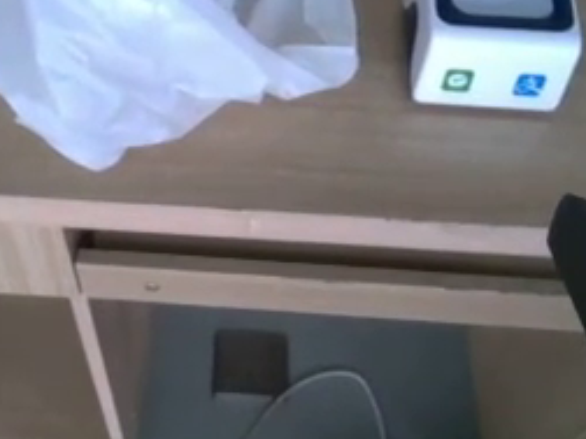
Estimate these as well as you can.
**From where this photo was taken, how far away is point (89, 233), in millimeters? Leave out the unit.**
552

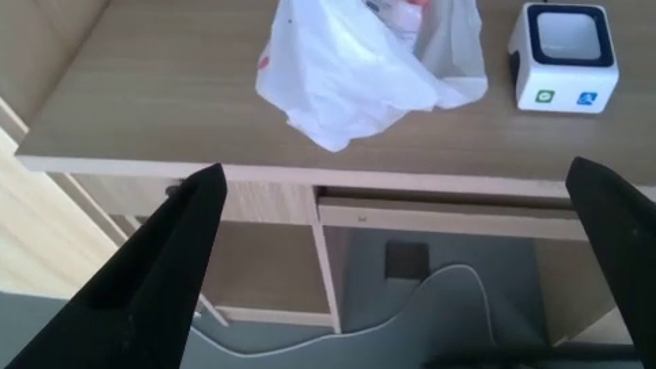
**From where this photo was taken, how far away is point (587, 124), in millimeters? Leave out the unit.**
486

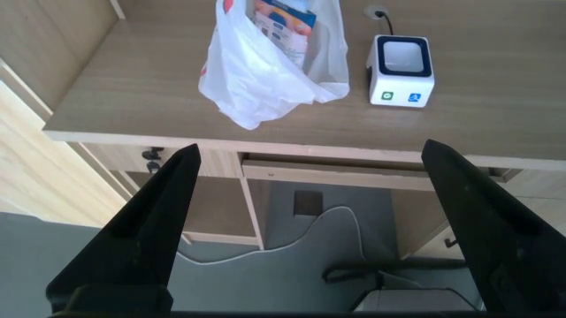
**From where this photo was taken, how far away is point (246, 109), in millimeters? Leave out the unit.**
401

